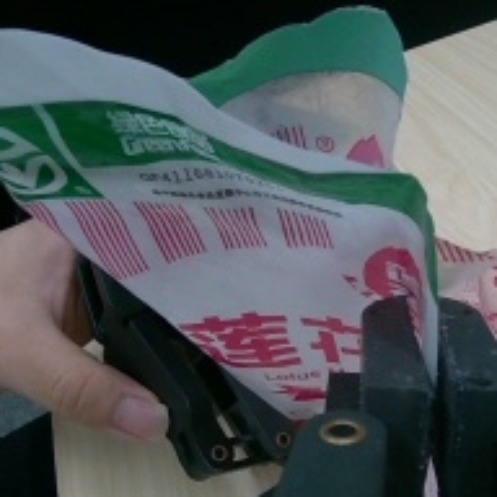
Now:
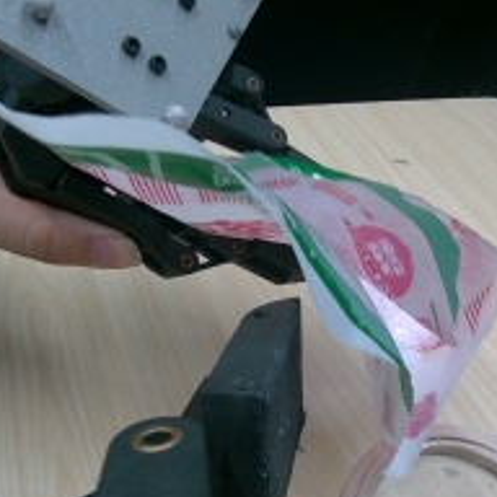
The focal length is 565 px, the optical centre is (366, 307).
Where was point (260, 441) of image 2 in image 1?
on the gripper
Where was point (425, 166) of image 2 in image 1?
out of view
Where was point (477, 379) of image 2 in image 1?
out of view
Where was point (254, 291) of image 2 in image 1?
hidden
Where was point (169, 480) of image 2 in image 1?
on the gripper
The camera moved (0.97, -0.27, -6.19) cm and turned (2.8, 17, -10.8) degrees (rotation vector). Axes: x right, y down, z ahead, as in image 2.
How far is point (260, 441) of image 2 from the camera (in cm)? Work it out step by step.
In image 1: it moves with the camera, so can't triangulate
Estimated depth ≈ 7.1 cm
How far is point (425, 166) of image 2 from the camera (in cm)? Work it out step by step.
In image 1: out of view, so can't triangulate
Estimated depth ≈ 51.3 cm
